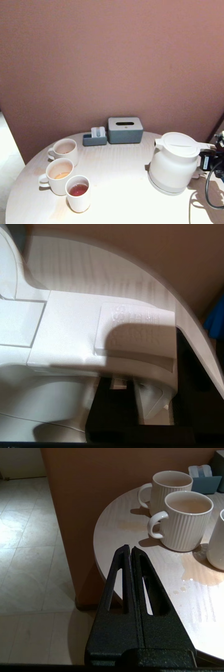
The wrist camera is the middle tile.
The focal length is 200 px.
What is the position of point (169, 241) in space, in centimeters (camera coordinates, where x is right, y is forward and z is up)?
(12.5, 42.8, 20.8)

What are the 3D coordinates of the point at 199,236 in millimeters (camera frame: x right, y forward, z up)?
(192, 418, 219)

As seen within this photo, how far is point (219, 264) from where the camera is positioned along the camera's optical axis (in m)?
0.486

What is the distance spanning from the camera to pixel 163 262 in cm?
48.0

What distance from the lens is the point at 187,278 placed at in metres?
0.531

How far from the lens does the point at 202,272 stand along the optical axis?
0.511 m

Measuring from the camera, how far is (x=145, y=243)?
43.0cm

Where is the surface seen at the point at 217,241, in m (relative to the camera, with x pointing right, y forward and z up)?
(0.238, 0.429, 0.215)

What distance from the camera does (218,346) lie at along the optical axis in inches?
22.26

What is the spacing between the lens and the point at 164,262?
47.8cm

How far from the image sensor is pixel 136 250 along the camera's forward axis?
1.462ft

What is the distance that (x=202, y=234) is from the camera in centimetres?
41.4
